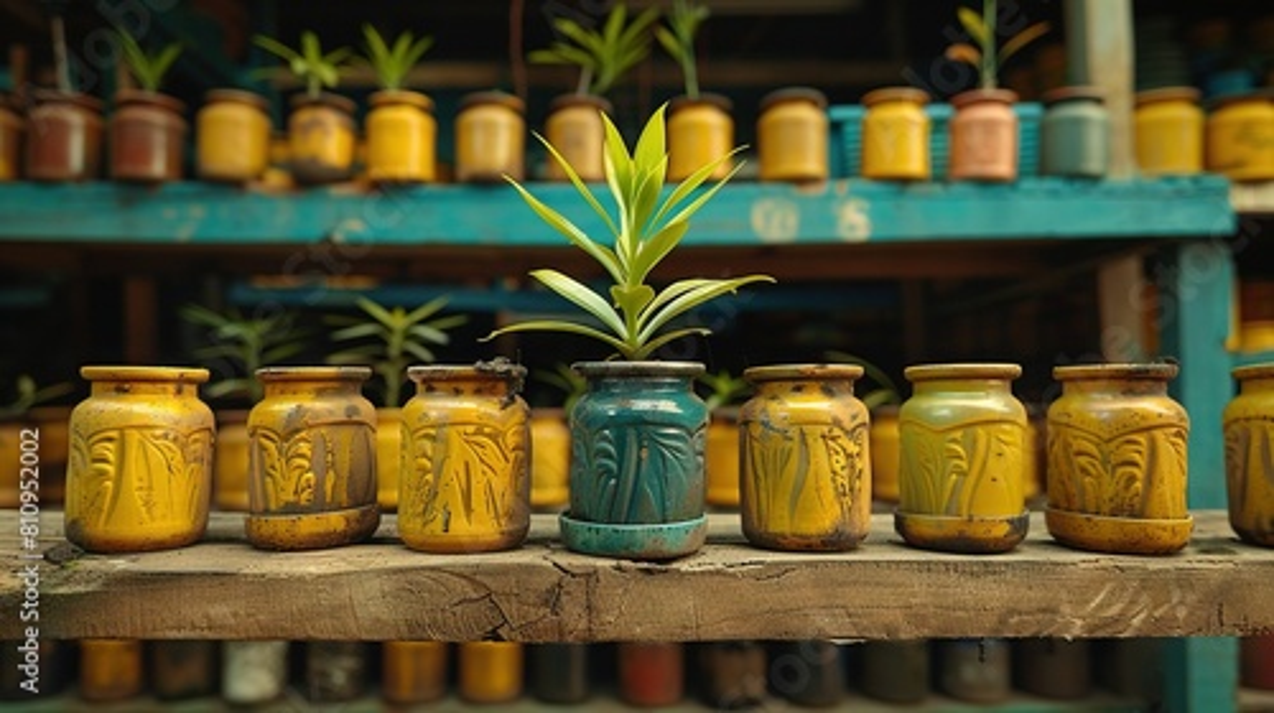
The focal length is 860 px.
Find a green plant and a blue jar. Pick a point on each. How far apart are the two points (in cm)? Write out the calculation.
Green plant: at (633, 245), depth ≈ 60.0 cm
Blue jar: at (638, 462), depth ≈ 55.4 cm
Gap across the image ≈ 14.6 cm
Depth gap = 60.0 - 55.4 = 4.6 cm
Total distance = √(gap across the image² + depth gap²) = √(14.6² + 4.6²) = 15.3 cm
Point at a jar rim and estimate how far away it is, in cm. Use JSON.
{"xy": [640, 367], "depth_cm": 56.1}
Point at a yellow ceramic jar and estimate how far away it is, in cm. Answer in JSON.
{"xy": [1117, 459], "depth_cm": 56.3}
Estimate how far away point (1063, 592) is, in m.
0.540
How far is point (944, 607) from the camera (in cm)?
54.3
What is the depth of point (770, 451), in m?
0.575
